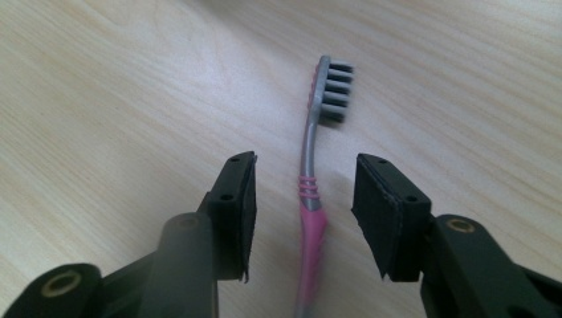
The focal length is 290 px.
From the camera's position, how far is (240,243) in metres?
0.07

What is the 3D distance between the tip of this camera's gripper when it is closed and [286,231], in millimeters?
33

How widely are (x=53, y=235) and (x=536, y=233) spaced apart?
0.22m

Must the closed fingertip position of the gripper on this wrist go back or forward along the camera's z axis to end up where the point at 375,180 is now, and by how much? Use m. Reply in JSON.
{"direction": "back", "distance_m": 0.030}

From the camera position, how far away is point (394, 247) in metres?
0.07

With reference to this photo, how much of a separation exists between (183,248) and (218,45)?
11.8cm

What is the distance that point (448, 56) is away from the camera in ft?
0.45

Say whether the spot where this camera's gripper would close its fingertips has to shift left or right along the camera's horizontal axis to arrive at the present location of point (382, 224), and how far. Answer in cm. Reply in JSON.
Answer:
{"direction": "right", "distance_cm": 1.9}

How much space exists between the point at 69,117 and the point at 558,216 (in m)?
0.23

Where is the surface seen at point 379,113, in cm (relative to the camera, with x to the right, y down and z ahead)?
(4.7, -2.1, 13.6)

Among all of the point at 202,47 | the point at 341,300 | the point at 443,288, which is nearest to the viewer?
the point at 443,288

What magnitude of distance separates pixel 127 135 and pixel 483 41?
179 mm

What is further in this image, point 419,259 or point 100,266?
point 100,266

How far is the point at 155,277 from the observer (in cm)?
5.2

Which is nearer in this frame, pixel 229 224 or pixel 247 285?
pixel 229 224

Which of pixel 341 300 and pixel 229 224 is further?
pixel 341 300

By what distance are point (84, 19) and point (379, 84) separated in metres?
0.16

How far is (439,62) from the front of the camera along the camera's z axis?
0.14m

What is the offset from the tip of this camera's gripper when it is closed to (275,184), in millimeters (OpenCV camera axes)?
(-11, 6, 22)

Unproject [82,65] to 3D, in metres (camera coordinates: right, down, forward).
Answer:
(-0.106, -0.050, 0.153)

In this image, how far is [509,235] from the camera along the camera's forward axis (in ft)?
0.40

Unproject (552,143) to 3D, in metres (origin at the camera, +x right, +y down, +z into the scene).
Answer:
(0.120, -0.007, 0.126)

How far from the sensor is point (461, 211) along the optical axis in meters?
0.13

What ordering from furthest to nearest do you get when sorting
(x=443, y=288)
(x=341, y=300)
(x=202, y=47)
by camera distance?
(x=202, y=47), (x=341, y=300), (x=443, y=288)

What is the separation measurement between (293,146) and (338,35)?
0.06 metres

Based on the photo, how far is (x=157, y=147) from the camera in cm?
14.2

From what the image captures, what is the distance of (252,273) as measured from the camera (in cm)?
12.9
